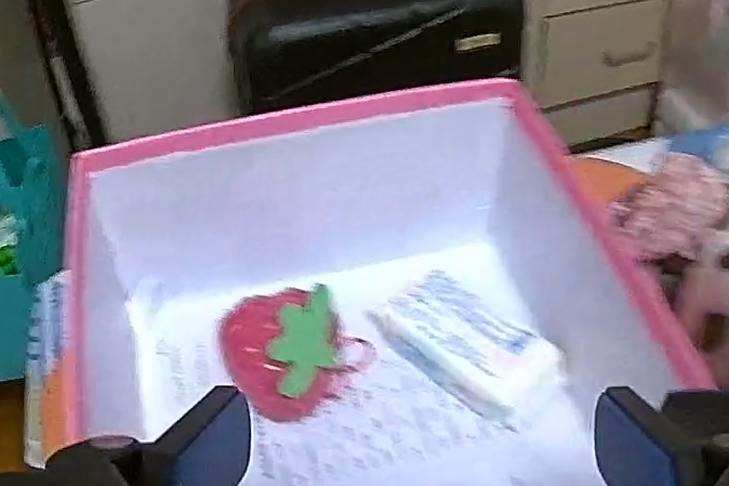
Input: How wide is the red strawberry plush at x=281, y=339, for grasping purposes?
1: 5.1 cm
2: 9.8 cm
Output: 1
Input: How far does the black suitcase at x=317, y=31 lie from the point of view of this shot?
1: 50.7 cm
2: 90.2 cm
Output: 2
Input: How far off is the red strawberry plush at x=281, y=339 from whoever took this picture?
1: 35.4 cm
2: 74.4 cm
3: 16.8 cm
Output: 1
